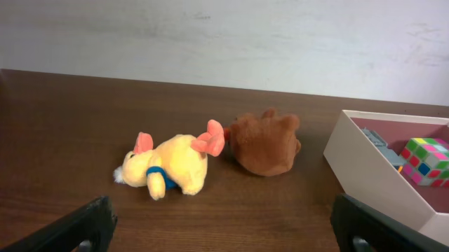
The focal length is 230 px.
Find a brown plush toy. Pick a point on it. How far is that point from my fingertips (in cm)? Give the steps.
Where the fingertips would meet: at (223, 207), depth ≈ 9.5 cm
Brown plush toy: at (264, 143), depth ≈ 32.6 cm
Ahead = object depth − fingertip depth = 32.6 − 9.5 = 23.1 cm
Right of the fingertips ≈ 5.6 cm
Down from the fingertips ≈ -1.0 cm
Straight-line distance = √(ahead² + right² + down²) = √(23.1² + 5.6² + (-1.0)²) = 23.8 cm
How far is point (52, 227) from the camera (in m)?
0.067
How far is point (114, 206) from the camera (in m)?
0.283
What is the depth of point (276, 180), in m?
0.350
